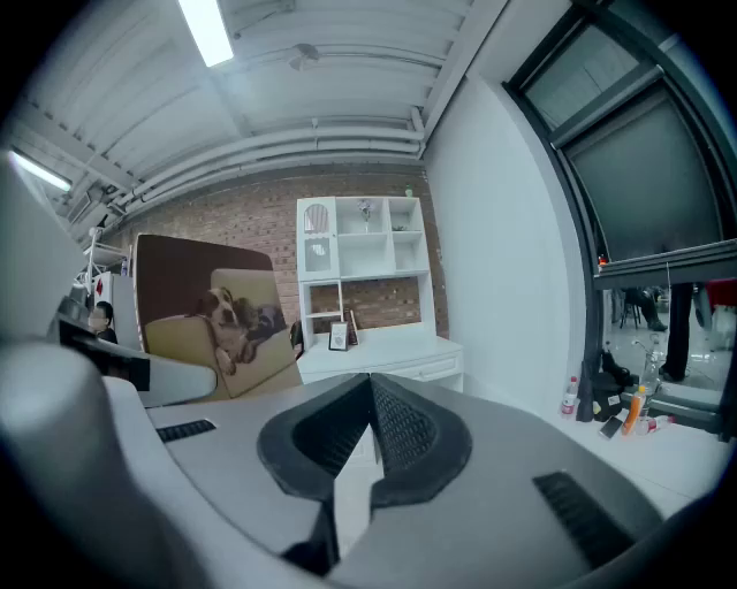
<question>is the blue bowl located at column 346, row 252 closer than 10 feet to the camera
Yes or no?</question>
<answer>no blue bowl in this image</answer>
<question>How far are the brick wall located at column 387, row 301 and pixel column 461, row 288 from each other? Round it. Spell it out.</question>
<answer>two feet</answer>
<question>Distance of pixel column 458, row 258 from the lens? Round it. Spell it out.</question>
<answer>five feet</answer>
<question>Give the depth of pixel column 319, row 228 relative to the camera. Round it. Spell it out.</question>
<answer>four feet</answer>
